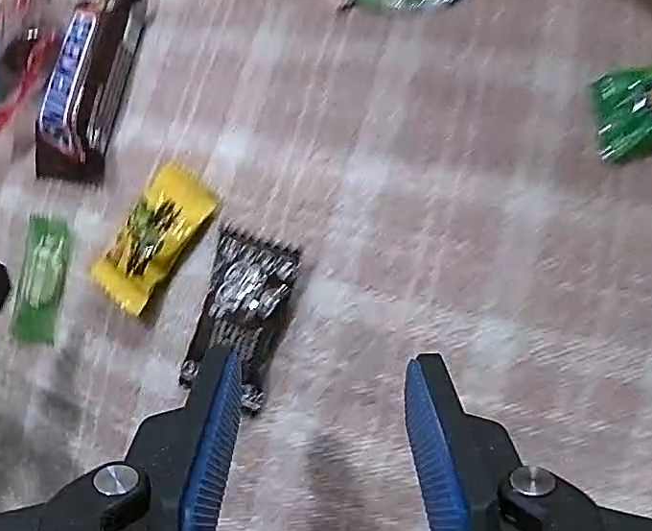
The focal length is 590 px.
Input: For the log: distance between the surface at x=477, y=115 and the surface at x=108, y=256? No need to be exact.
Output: 13 cm
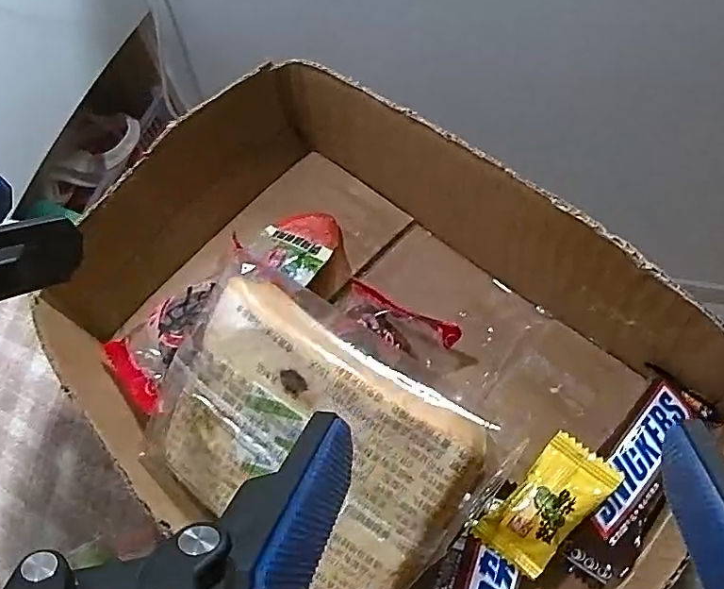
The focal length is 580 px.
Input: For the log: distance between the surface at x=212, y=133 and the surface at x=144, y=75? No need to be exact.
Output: 61 cm
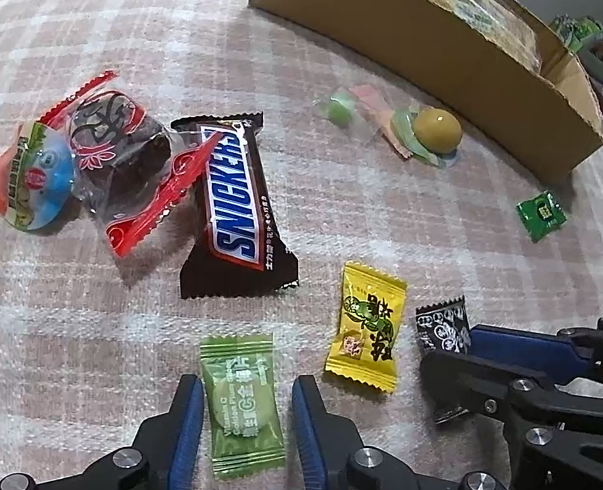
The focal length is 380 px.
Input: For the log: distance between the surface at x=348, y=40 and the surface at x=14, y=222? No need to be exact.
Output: 21 cm
